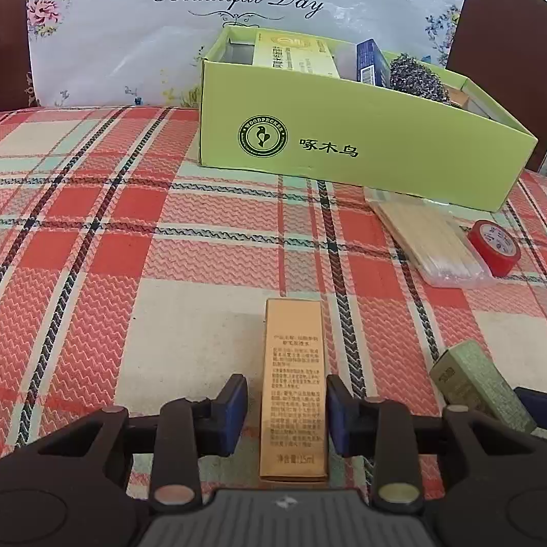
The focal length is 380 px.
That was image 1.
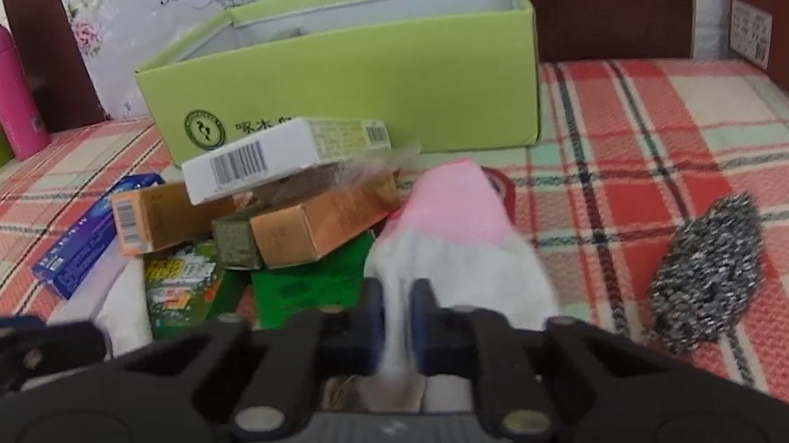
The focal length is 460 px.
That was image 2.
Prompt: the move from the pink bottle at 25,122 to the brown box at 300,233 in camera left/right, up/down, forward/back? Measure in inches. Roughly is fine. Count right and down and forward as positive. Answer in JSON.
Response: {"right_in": 19, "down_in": 4, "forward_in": -12}

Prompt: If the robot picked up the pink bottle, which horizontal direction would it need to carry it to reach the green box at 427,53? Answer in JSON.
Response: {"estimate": "right"}

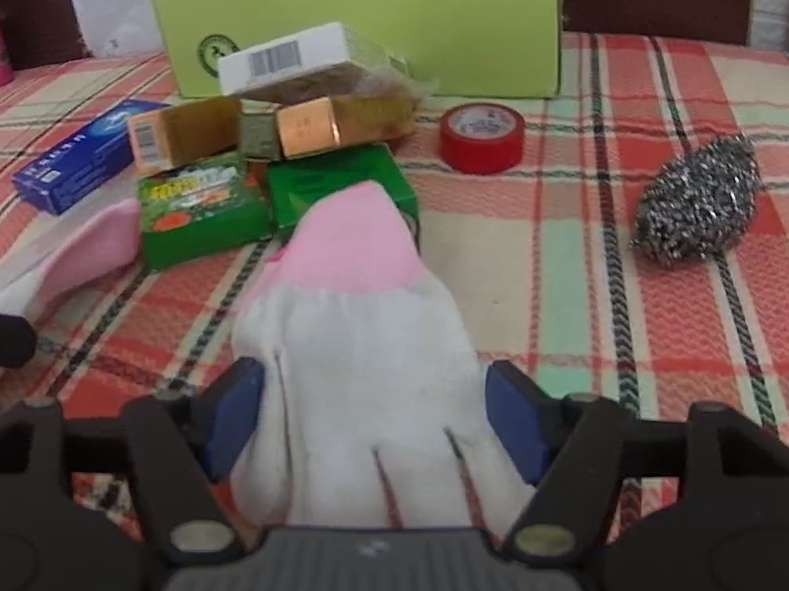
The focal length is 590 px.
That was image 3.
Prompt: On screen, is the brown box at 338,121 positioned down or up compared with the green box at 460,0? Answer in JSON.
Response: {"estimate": "down"}

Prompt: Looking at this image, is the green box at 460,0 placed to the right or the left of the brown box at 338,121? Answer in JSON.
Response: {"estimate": "right"}

